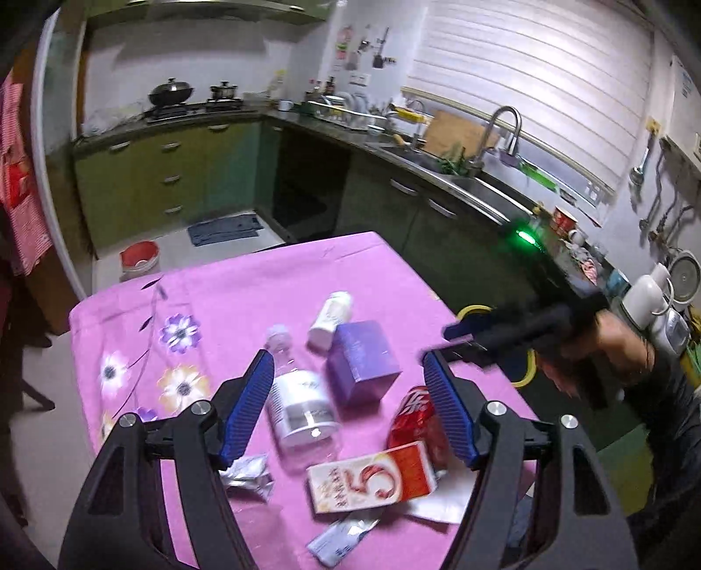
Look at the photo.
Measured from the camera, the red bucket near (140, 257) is 115.6 centimeters away.
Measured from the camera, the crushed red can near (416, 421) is 25.8 centimeters away.
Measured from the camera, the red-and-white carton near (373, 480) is 19.4 centimeters away.
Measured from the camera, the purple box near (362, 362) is 27.9 centimeters away.
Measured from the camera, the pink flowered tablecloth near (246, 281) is 41.7 centimeters away.
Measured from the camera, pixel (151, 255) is 117.8 centimeters away.
